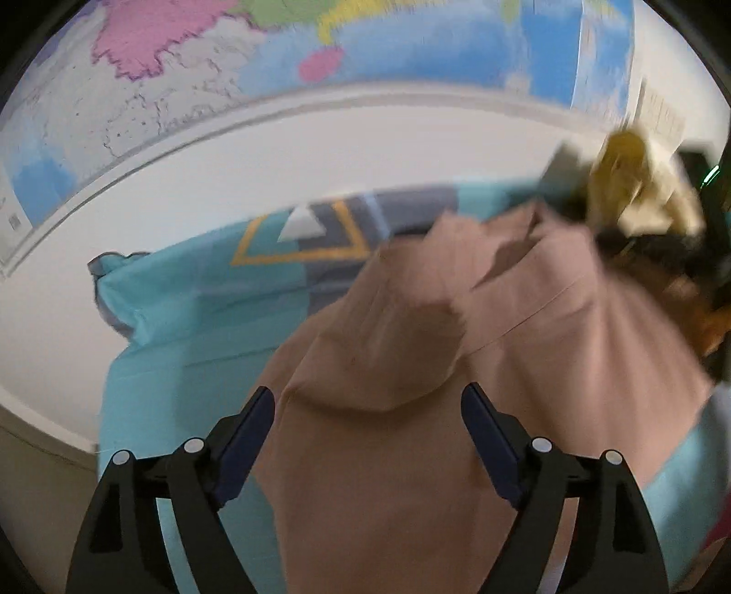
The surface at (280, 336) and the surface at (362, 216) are 13.8 cm apart.
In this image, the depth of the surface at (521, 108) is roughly 20.6 cm.
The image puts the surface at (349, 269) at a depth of 27.1 cm.
